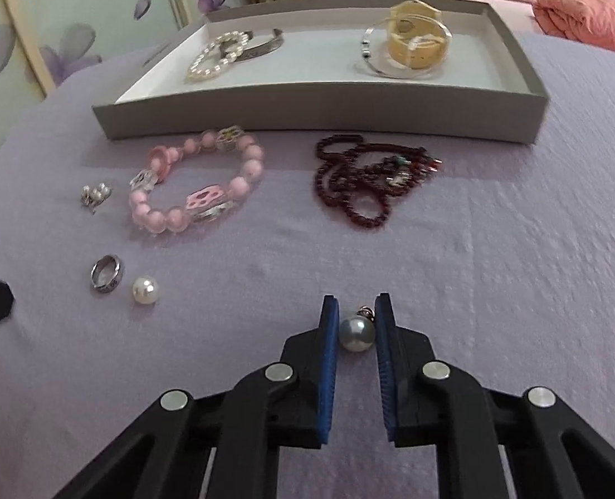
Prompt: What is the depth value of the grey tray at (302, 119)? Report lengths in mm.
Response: 194

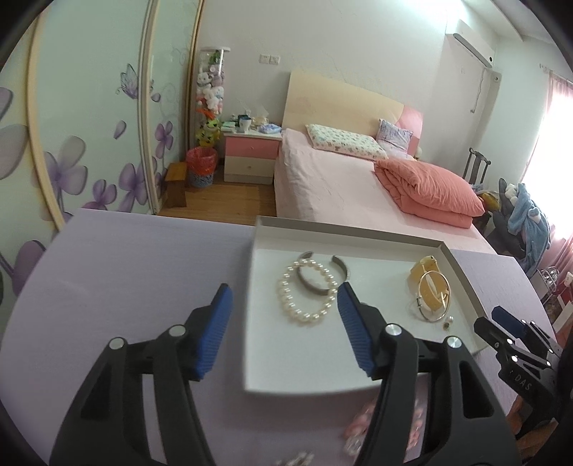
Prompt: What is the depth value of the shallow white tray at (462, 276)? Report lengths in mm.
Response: 267

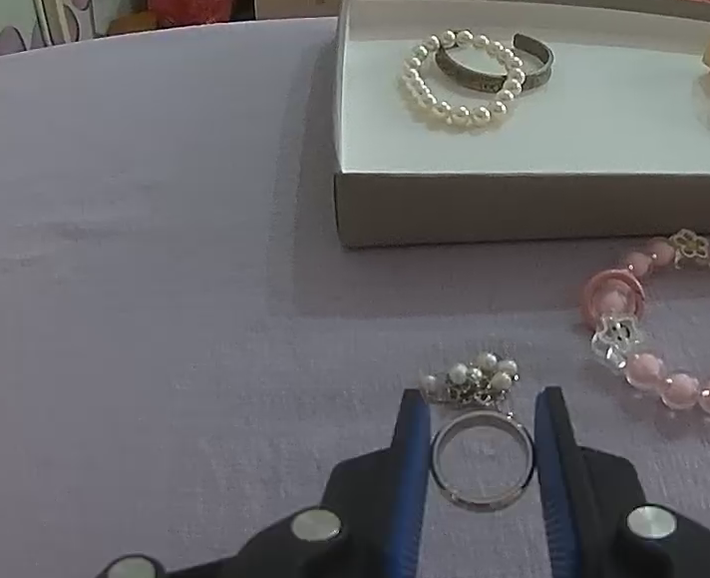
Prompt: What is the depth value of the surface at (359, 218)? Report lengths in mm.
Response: 222

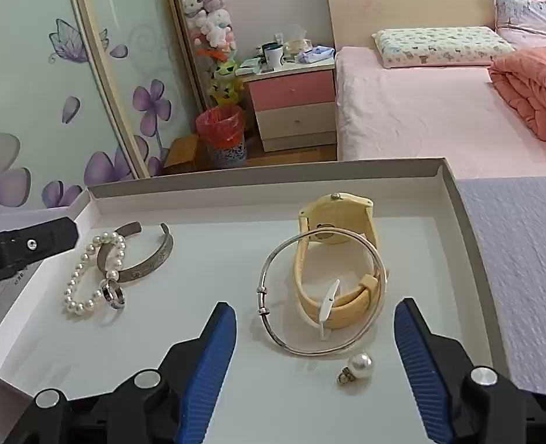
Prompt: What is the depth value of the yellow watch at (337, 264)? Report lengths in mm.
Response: 223

